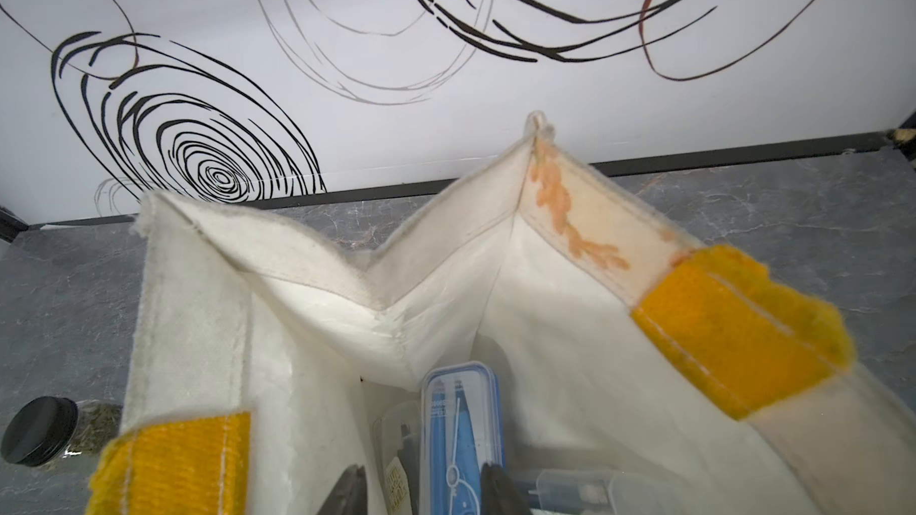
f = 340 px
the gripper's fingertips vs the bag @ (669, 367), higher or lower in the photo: lower
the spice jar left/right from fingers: left: 10.1 inches
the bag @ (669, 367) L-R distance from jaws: right: 3.2 inches
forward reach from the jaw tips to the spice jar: 4.2 inches
